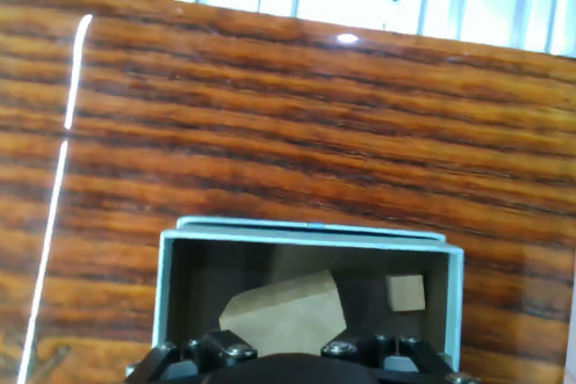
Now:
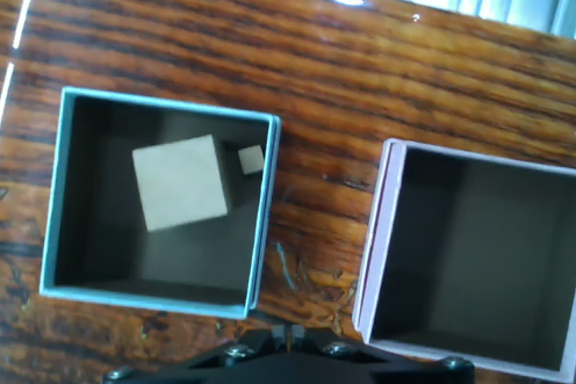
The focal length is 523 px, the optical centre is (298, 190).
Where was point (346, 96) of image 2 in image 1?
[516, 192]
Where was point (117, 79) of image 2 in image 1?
[209, 192]
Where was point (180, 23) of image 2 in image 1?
[286, 113]
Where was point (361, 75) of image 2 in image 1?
[534, 162]
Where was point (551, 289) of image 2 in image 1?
out of view
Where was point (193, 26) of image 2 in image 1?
[303, 115]
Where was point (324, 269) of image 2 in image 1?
out of view
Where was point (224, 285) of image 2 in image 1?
out of view
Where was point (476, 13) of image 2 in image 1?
out of view
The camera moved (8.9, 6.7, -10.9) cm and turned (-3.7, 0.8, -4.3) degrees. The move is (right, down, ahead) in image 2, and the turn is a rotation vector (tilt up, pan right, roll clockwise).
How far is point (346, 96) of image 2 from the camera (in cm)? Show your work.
Same point in image 1: (516, 192)
Lens distortion: small
With the camera's turn undone = (516, 192) rotated by (3.7, -0.8, 4.3) degrees = (508, 174)
Shift in x = 508 - 346 = 162 px
Pixels from centre = 508 - 298 = 210 px
Depth = (focal length * move right - pixels from centre * move ahead) / shift = (523 * 8.9 - 210 * (-10.9)) / 162 = (4654.7 - (-2289)) / 162 = 6943.7 / 162 = 42.9 cm
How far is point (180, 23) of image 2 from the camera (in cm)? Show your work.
Same point in image 1: (286, 113)
Lens distortion: small
With the camera's turn undone = (286, 113) rotated by (3.7, -0.8, 4.3) degrees = (286, 77)
Shift in x = 286 - 180 = 106 px
Pixels from centre = 286 - 298 = -12 px
Depth = (focal length * move right - pixels from centre * move ahead) / shift = (523 * 8.9 - (-12) * (-10.9)) / 106 = (4654.7 - 130.8) / 106 = 4523.9 / 106 = 42.7 cm
